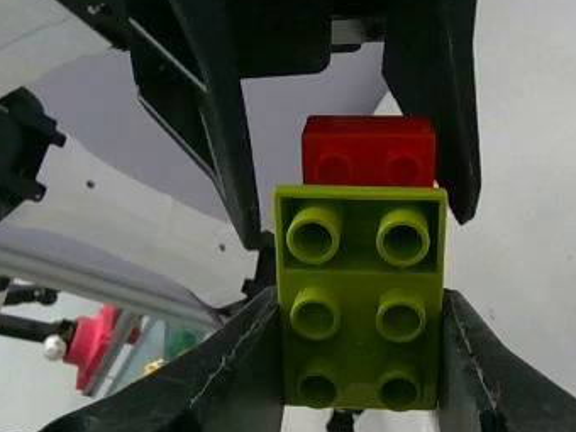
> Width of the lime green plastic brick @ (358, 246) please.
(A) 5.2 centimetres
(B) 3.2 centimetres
B
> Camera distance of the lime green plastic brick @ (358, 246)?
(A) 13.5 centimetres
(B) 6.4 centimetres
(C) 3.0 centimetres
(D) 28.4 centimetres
A
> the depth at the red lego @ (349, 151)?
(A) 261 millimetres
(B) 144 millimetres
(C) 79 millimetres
B
